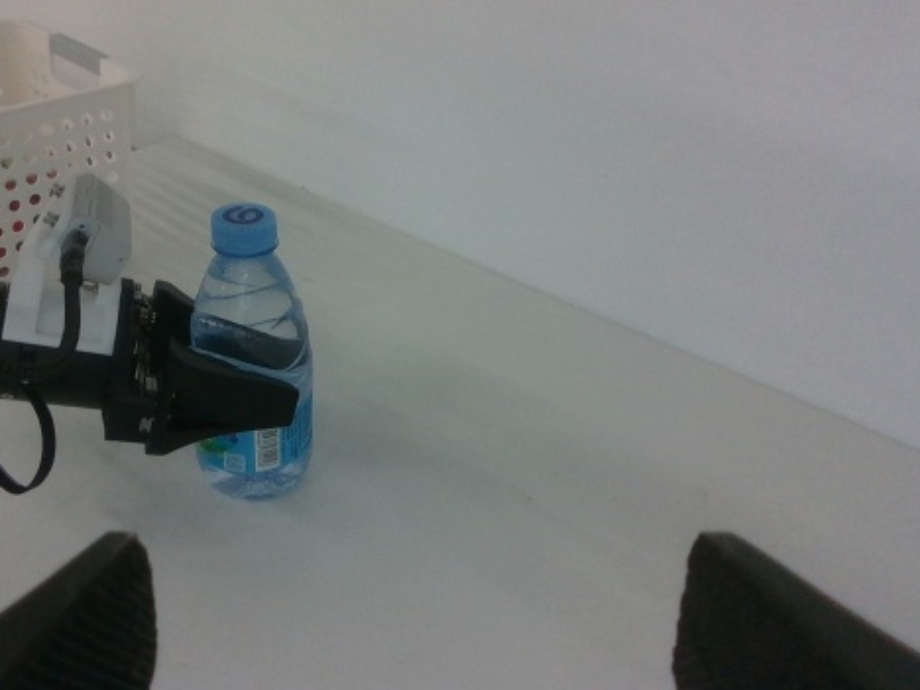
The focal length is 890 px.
[request] From the wrist camera, does the bottle at (254, 354) show up left or right of the gripper?
[reply] Left
[request] How far in front of the end effector tip, along its axis, is the bottle at (254, 354)?
[reply] 12.4 inches
